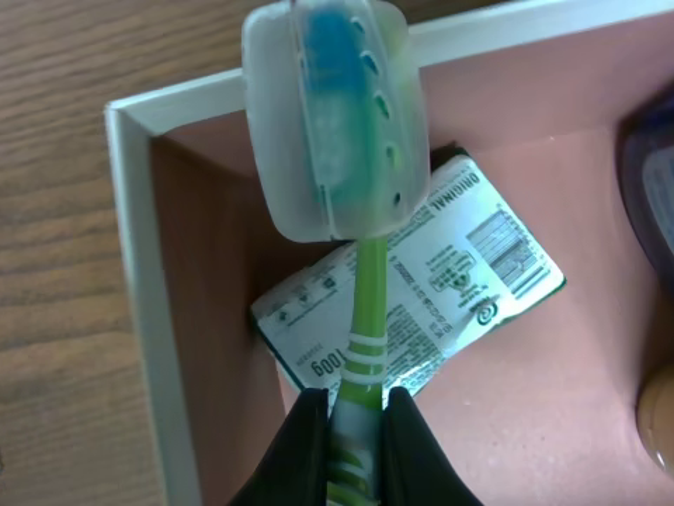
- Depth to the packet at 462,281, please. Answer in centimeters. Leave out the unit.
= 13.3
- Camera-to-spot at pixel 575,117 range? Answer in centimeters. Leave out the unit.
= 14.7
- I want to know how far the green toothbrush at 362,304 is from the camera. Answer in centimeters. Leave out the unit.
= 9.5
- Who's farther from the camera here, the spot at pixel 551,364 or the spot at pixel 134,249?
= spot at pixel 551,364
